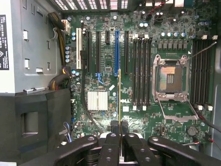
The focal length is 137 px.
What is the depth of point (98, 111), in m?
0.31
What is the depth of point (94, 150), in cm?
9.6
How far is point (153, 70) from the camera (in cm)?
29.3
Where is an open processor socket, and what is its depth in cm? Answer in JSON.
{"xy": [171, 78], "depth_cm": 29.2}
